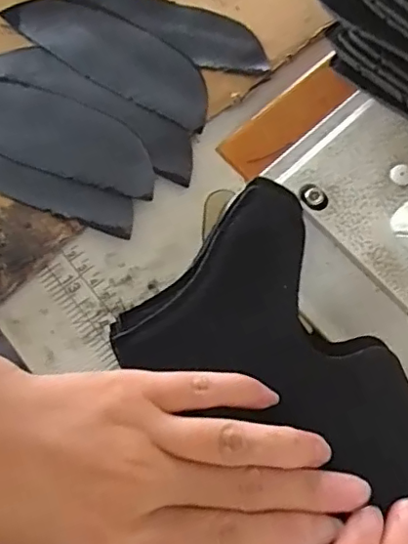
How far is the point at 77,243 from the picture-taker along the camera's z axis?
314 mm

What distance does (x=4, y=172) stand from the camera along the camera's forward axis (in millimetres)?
325

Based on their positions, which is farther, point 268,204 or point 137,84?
point 137,84

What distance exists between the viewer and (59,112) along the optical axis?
0.34 meters

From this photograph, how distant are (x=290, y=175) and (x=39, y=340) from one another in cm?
15.6

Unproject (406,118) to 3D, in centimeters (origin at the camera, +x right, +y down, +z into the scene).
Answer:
(11.3, -8.6, 30.7)

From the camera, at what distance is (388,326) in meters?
0.28

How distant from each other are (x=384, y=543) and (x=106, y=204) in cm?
20.9

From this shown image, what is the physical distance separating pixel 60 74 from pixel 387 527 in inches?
11.71

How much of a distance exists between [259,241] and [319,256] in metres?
0.04

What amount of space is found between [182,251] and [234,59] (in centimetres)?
12.8

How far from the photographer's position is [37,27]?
36.4 centimetres

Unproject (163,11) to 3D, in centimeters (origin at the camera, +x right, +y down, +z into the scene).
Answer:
(-2.5, -16.8, 36.9)

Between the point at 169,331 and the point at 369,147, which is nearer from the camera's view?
the point at 169,331

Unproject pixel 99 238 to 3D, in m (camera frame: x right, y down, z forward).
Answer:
(-0.055, -0.018, 0.314)

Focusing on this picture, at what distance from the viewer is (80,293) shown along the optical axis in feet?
1.01

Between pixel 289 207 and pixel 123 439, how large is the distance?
13.9 cm

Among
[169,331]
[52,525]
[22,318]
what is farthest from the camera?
[22,318]

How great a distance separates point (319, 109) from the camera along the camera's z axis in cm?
32.6

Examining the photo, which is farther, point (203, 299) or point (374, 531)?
point (203, 299)

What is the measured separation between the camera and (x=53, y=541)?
0.22 meters

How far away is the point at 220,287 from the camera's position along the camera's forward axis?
27.0 cm

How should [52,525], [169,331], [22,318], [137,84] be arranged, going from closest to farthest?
[52,525] → [169,331] → [22,318] → [137,84]
